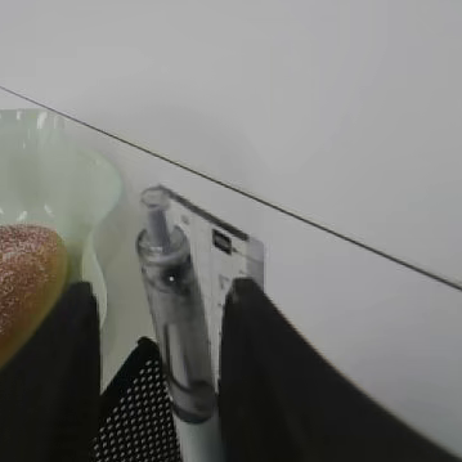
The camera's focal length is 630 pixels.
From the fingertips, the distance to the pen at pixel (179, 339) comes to 1.1 centimeters.
